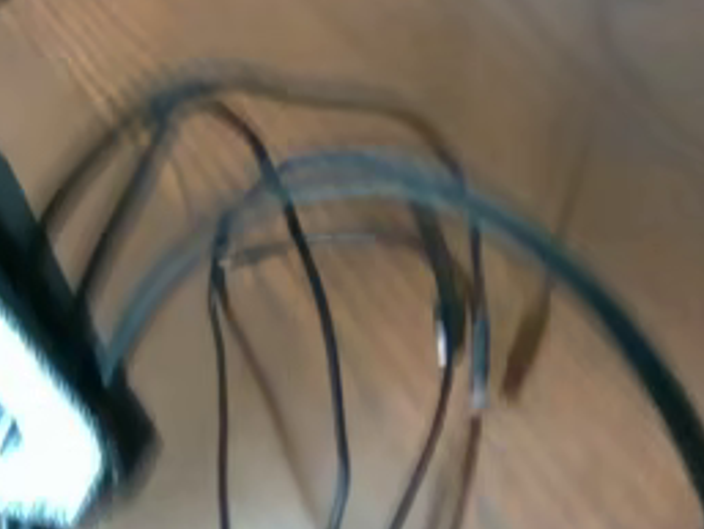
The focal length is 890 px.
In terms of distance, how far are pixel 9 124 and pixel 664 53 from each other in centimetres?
41.7

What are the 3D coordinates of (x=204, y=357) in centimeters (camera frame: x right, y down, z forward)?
(-8.3, 5.2, 49.2)

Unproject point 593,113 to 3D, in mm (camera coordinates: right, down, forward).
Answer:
(126, -79, 482)

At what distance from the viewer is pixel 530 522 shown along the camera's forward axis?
414mm

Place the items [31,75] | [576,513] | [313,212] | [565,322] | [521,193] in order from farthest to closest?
[31,75]
[313,212]
[521,193]
[565,322]
[576,513]

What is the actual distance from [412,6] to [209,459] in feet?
0.953

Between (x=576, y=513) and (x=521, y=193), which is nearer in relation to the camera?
(x=576, y=513)

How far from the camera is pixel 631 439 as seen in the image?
41.5 cm

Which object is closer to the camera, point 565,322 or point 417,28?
point 565,322

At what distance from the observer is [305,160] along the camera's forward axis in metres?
0.521

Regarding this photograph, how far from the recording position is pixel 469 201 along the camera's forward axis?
483mm

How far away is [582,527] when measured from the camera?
0.407m

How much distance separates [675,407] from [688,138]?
138 mm

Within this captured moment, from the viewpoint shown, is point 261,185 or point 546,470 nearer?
point 546,470

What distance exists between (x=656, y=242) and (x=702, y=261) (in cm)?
2.3

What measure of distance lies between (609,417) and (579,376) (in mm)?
24

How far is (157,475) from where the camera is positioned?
47.3 centimetres

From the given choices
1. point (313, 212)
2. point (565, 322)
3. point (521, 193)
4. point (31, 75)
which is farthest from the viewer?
point (31, 75)

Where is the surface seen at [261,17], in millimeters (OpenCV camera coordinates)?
(-59, -158, 571)

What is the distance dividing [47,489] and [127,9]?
0.528 meters

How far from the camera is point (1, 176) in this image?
0.175 metres

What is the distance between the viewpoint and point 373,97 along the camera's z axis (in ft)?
1.721

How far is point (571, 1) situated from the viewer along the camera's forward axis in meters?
0.510
